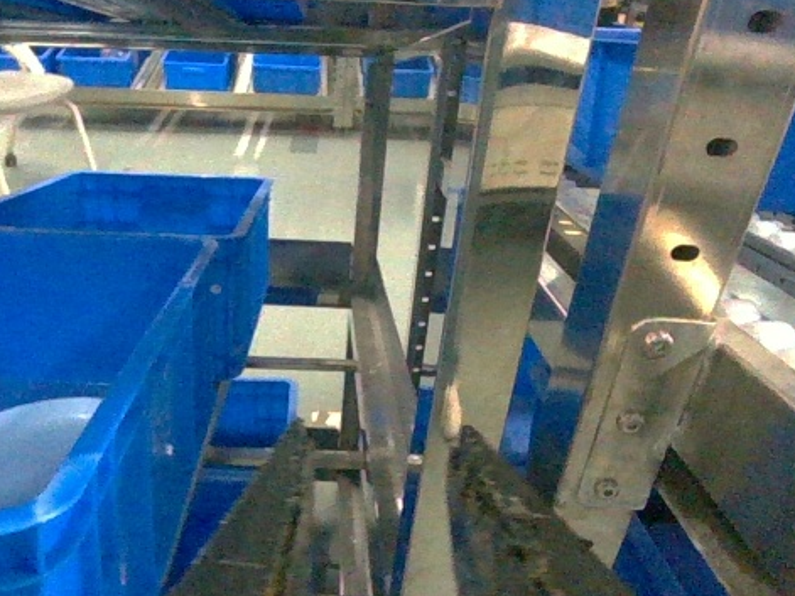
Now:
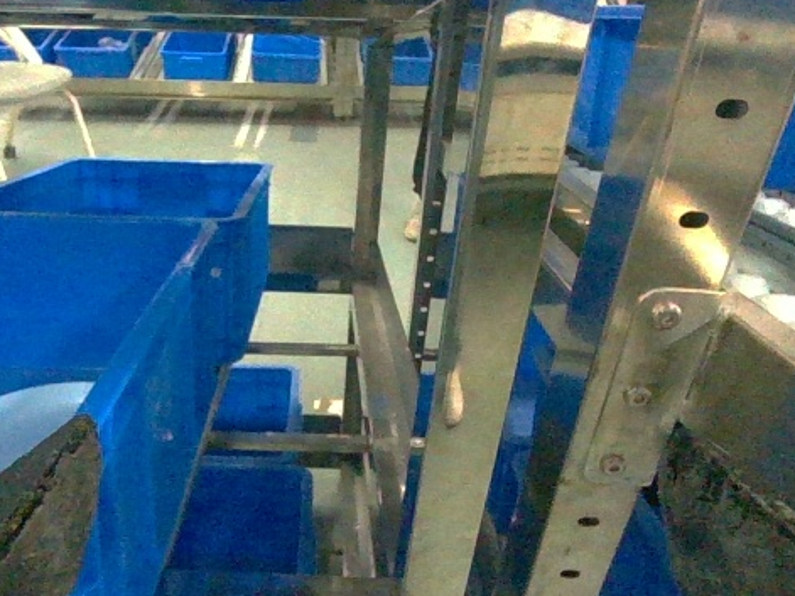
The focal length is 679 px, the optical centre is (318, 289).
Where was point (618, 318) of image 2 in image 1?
[612, 342]
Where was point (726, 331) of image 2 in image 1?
[717, 361]
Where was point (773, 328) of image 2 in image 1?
[762, 359]
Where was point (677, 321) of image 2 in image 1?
[669, 350]
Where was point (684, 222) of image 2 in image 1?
[675, 255]
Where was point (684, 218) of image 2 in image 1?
[675, 251]
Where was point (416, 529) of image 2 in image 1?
[412, 550]
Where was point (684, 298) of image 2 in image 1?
[676, 327]
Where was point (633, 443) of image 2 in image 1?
[626, 468]
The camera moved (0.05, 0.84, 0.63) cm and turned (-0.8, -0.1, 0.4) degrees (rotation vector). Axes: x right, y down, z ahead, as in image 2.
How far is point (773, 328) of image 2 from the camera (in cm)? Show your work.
In image 1: (762, 359)
Lens distortion: small
With the camera's turn undone = (762, 359) rotated by (0.8, 0.1, -0.4) degrees = (764, 346)
Parallax in y = 346 - 328 = 18 px
Pixels from centre = 346 - 289 = 57 px
Depth = (focal length * move down - pixels from centre * move ahead) / parallax = (679 * 0.84 - 57 * 0.63) / 18 = (570.36 - 35.91) / 18 = 534.45 / 18 = 29.7 cm
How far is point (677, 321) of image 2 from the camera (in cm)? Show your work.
In image 1: (669, 350)
Lens distortion: small
With the camera's turn undone = (669, 350) rotated by (0.8, 0.1, -0.4) degrees = (670, 338)
Parallax in y = 338 - 321 = 17 px
Pixels from centre = 338 - 289 = 49 px
Depth = (focal length * move down - pixels from centre * move ahead) / parallax = (679 * 0.84 - 49 * 0.63) / 17 = (570.36 - 30.87) / 17 = 539.49 / 17 = 31.7 cm
